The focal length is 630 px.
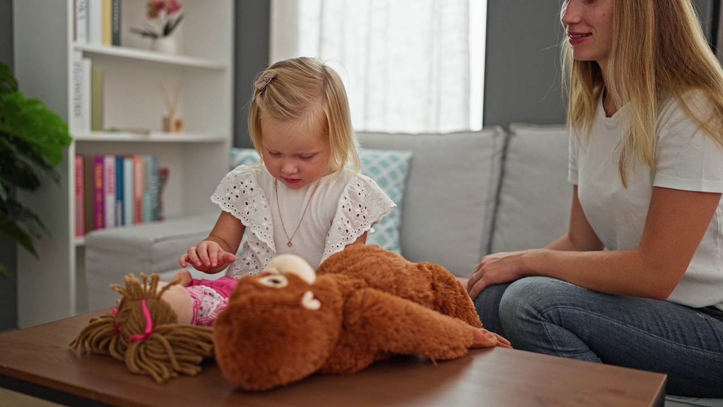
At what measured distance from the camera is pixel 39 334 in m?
0.98

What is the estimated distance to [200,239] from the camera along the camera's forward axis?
2.28 m

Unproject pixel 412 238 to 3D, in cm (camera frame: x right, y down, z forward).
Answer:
(18, 13, 227)

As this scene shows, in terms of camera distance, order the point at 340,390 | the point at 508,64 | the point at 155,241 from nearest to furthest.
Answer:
the point at 340,390 < the point at 155,241 < the point at 508,64

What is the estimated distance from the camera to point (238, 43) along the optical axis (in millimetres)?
3215

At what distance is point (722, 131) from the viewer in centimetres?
112

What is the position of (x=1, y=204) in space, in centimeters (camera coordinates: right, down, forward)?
(-127, 0, 221)

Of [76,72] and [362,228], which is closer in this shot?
[362,228]

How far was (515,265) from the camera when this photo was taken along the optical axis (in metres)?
1.39

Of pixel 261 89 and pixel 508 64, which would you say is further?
pixel 508 64

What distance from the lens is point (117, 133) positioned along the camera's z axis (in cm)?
265

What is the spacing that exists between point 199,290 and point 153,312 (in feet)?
0.48

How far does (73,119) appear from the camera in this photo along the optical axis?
7.98ft

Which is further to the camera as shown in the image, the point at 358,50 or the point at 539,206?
the point at 358,50

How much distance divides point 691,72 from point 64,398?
1175 millimetres

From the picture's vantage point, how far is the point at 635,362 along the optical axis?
1.19 m

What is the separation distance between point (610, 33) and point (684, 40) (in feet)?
0.45

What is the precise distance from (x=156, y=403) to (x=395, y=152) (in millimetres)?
1703

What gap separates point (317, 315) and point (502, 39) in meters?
2.06

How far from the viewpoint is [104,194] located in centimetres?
264

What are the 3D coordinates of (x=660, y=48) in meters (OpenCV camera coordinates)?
(0.57, -0.30, 1.21)

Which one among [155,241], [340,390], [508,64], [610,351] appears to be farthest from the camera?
[508,64]

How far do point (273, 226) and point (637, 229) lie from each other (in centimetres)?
77
